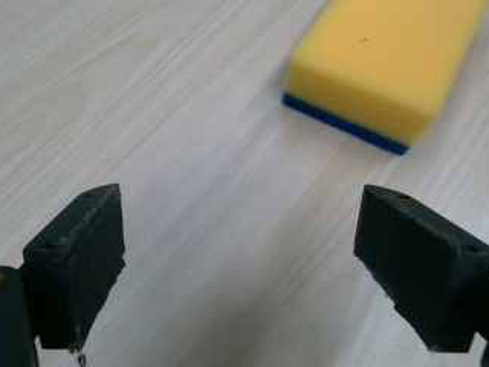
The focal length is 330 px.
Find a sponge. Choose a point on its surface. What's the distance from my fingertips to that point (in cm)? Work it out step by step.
Where the fingertips would meet: at (239, 205), depth ≈ 11.4 cm
Sponge: at (382, 61), depth ≈ 15.0 cm
Forward = object depth - fingertip depth = 15.0 - 11.4 = 3.6 cm
Right of the fingertips ≈ 6.9 cm
Down from the fingertips ≈ -6.3 cm
Distance = sqrt(forward^2 + right^2 + down^2) = sqrt(3.6^2 + 6.9^2 + (-6.3)^2) = 10.0 cm
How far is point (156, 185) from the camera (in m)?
0.17
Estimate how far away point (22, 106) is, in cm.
20.3
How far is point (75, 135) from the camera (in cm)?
19.0
